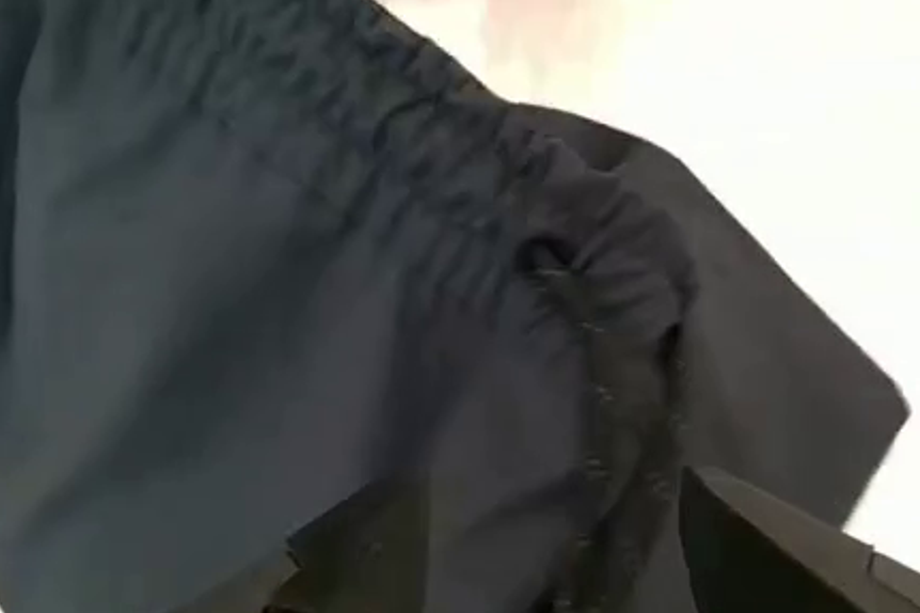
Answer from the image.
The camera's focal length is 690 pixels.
To line the hand up with the dark garment at x=267, y=276, how far left or right, and how far up or down (inches)? Round it. Spell it out.
left three inches, then up zero inches
Ignoring left-right and up-down, how far ahead of the fingers along the gripper's axis is the dark garment at x=267, y=276 (inches)? Round it. Spell it out.
four inches
